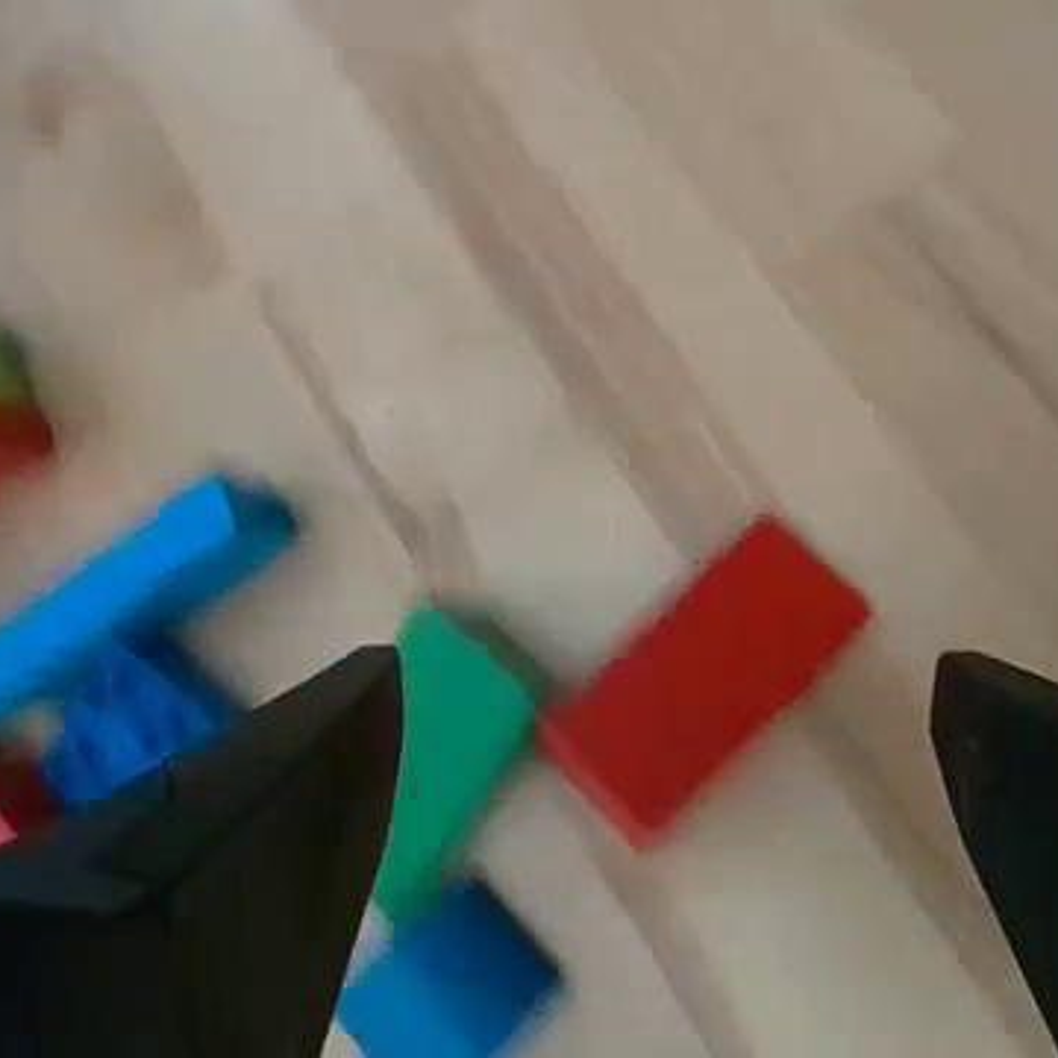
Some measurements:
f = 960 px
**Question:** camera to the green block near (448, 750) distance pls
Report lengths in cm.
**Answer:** 17.6

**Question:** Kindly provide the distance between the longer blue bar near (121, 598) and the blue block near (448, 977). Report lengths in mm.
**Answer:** 99

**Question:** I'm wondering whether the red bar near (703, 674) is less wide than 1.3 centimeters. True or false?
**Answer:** false

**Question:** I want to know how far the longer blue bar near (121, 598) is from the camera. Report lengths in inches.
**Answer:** 7.6

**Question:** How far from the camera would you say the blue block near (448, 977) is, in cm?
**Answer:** 17.0

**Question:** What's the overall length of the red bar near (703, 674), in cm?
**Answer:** 5.9

